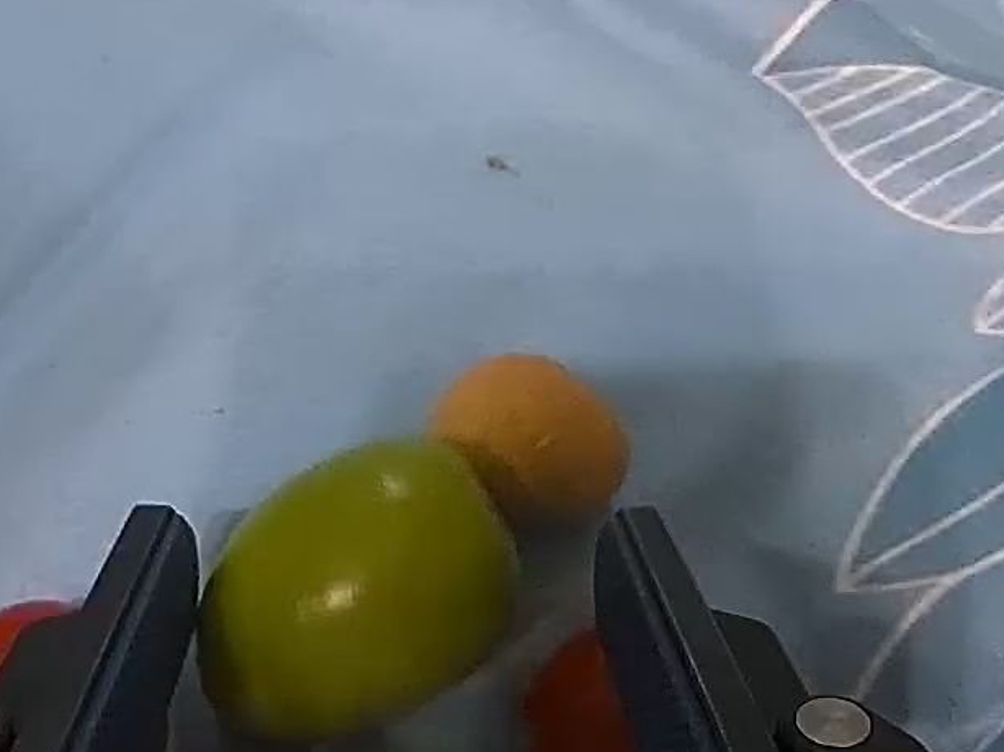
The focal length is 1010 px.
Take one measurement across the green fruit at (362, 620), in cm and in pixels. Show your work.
Physical span ~ 3.1 cm
Edge pixels: (282, 486), (414, 706)
Span in the image = sqrt((414 - 282)**2 + (706 - 486)**2) = 257 px
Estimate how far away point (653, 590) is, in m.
0.100
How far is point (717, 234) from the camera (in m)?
0.179
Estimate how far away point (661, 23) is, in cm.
18.4
